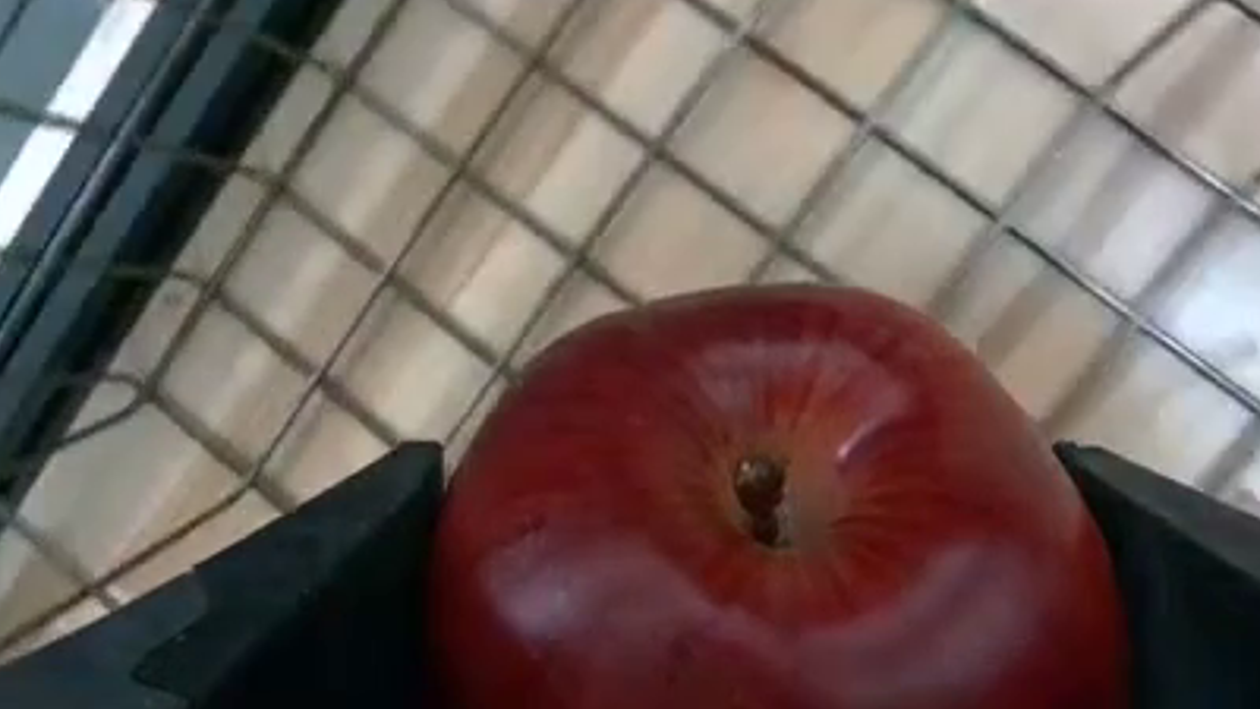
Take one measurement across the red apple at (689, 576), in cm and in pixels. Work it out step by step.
Actual span ≈ 5.8 cm
Edges: (429, 576), (1110, 576)
Span in the image = 1110 - 429 = 681 px
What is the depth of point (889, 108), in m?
0.184
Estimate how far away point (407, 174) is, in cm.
20.1
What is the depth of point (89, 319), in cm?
20.2
